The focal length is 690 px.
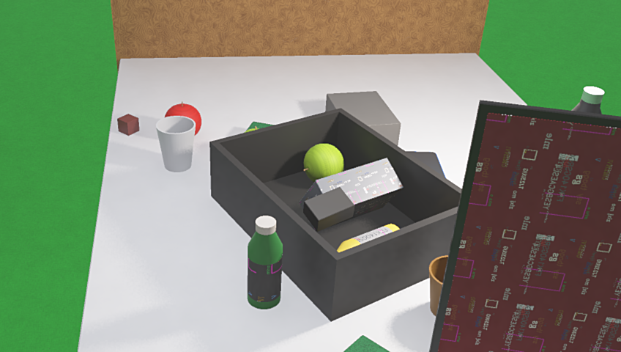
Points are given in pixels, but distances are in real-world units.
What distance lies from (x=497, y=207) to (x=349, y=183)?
1.747ft

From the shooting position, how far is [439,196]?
1206 mm

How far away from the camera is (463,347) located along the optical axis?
79.3cm

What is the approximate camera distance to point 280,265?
104.0 cm

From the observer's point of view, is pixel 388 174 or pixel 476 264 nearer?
pixel 476 264

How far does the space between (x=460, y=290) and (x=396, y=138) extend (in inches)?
31.38

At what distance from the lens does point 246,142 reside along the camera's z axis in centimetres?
129.6

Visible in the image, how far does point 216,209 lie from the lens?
128.8cm

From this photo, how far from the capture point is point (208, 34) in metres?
1.882

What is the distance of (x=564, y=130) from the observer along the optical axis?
2.090 feet

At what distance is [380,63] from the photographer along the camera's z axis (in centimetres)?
194.6

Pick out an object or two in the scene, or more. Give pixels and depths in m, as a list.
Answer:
- box [361, 186]: 1.215 m
- bottle [264, 265]: 1.018 m
- cup [176, 143]: 1.347 m
- cube [128, 125]: 1.497 m

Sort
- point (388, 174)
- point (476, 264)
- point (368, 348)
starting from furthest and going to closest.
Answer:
1. point (388, 174)
2. point (368, 348)
3. point (476, 264)

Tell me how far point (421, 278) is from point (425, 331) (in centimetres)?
11.5

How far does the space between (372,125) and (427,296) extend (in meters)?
0.487

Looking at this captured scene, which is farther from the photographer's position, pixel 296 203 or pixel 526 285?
pixel 296 203

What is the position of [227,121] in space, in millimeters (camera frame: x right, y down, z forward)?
(-193, -127, 1594)

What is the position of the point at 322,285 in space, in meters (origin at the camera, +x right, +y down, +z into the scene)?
(0.018, 0.166, 1.042)
